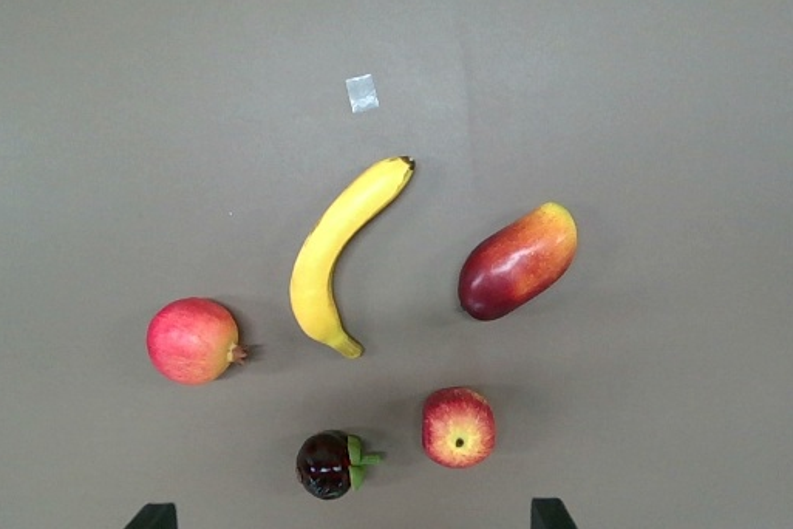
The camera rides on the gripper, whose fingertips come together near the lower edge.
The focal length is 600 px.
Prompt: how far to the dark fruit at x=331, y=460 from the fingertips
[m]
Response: 0.396

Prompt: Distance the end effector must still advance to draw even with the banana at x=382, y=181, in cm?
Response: 36.0

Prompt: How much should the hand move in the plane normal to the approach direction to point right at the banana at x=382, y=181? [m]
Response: left by 0.002, up by 0.122

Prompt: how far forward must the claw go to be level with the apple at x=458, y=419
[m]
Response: 0.350

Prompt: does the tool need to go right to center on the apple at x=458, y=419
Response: Yes

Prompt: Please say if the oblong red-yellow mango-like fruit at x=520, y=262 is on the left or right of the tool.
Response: right

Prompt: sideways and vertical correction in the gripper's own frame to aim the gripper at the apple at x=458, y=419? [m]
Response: right by 0.064, down by 0.083

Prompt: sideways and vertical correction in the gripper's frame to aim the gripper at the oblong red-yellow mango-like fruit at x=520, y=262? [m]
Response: right by 0.111, up by 0.055

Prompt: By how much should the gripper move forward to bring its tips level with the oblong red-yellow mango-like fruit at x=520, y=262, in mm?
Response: 332

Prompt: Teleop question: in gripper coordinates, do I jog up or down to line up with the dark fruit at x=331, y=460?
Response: down

